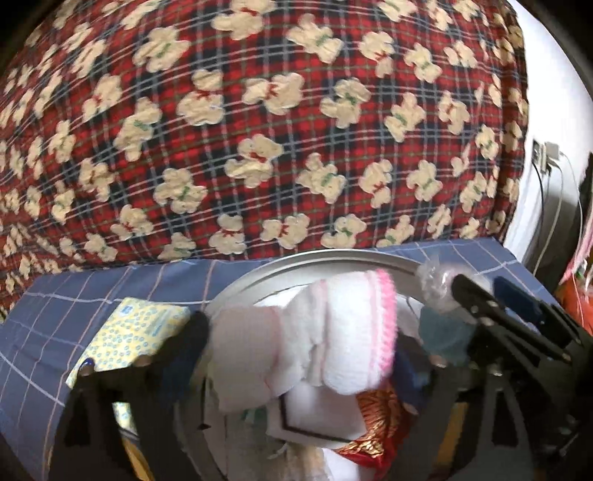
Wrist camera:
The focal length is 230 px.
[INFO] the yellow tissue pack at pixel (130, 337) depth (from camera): 0.154 m
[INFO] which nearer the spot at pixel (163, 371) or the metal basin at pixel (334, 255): the spot at pixel (163, 371)
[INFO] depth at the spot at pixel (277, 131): 0.259 m
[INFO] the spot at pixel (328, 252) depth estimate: 0.253 m
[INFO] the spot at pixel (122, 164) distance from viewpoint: 0.233 m
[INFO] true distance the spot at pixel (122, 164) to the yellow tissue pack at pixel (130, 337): 0.231 m
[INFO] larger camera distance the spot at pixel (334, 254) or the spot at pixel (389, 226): the spot at pixel (389, 226)
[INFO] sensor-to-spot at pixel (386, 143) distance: 0.292 m
